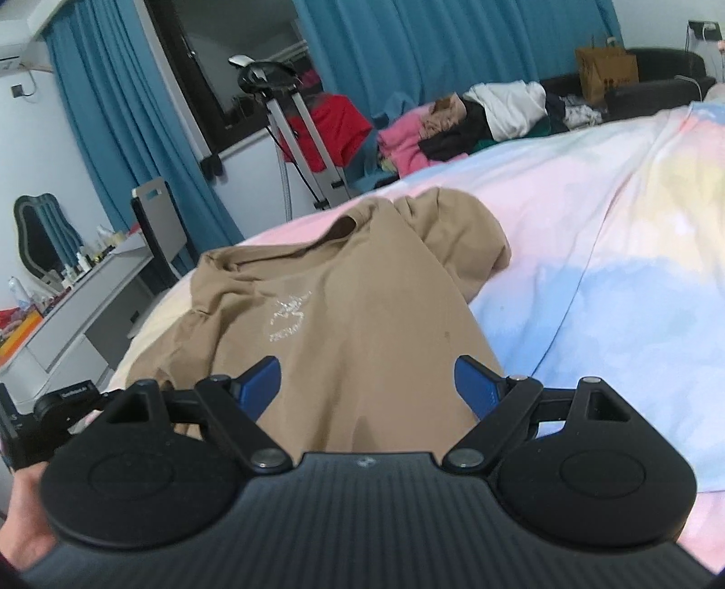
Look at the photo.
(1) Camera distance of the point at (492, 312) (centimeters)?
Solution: 26.6 centimeters
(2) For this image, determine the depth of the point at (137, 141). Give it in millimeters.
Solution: 1347 millimeters
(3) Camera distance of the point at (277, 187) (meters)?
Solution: 1.594 meters
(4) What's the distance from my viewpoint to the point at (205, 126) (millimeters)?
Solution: 1539 millimeters
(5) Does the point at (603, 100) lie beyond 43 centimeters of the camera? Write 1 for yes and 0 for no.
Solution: 1
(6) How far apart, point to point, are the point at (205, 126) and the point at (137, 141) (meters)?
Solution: 0.391 meters
